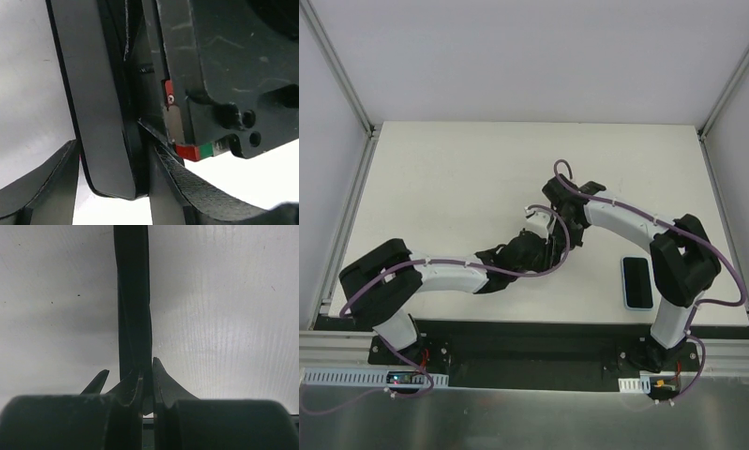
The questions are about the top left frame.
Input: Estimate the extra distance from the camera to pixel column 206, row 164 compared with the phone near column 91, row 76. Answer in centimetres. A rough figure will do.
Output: about 8cm
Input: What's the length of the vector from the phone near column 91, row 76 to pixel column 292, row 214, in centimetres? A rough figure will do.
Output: about 13cm
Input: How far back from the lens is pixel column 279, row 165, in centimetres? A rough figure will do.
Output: about 25cm
